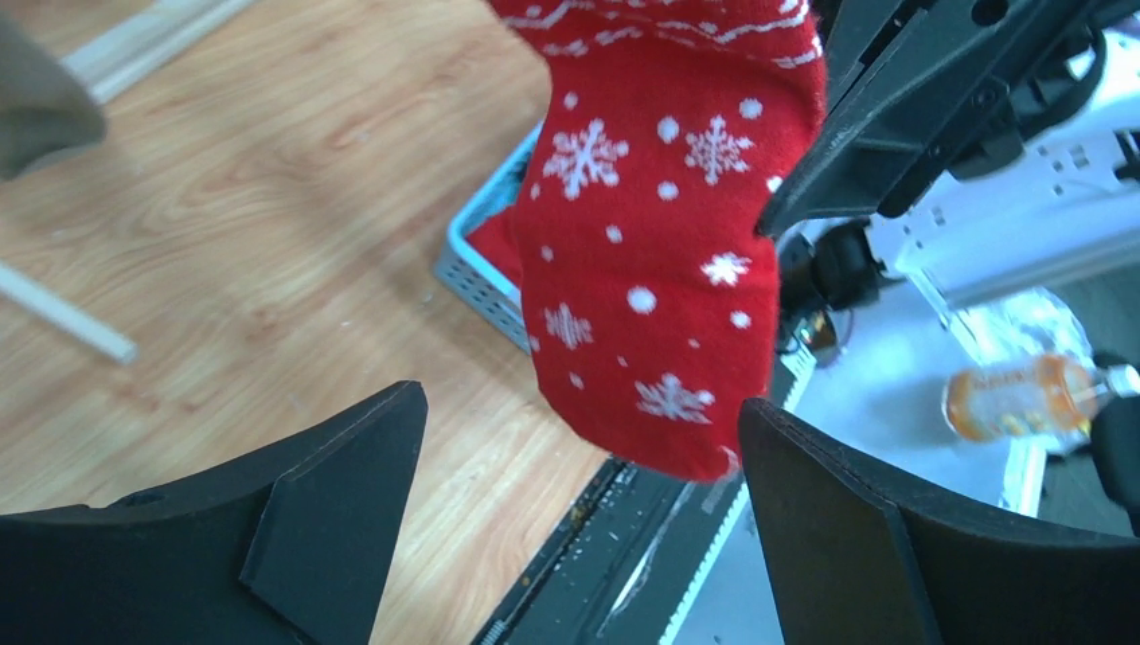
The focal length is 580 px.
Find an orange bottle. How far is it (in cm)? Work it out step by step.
Pixel: (1038, 395)
Opposite edges: (1038, 357), (1045, 433)
Size in pixels = √((1045 - 1038)² + (433 - 357)²) = 76 px
True size ≈ 9.6 cm
Depth = focal length · true size / size in pixels = 580 · 9.6 / 76 = 73.3 cm
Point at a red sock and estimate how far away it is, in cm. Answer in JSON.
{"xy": [686, 104], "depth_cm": 14.0}
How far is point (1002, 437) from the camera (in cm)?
77.3
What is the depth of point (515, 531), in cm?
46.8
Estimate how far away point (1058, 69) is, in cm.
25.8
